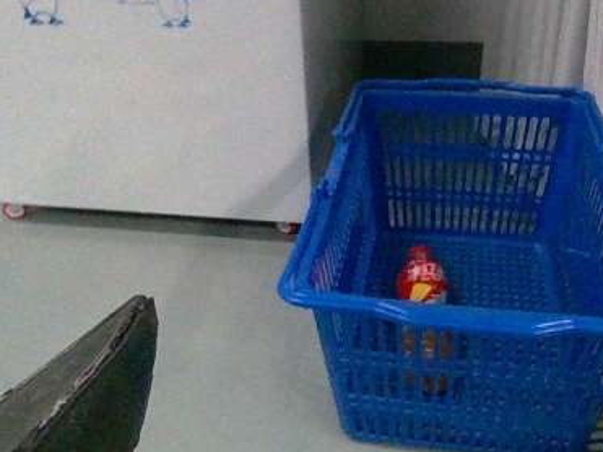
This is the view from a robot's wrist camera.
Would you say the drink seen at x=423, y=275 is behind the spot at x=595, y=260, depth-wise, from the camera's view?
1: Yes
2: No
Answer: 1
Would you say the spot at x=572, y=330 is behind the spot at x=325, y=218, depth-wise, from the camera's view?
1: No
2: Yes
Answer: 1
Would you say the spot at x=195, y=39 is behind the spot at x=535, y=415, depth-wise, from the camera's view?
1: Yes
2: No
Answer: 1
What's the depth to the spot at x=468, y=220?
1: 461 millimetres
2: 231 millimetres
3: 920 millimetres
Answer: 3
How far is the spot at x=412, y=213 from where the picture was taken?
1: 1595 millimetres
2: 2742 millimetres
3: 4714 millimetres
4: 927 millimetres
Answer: 4
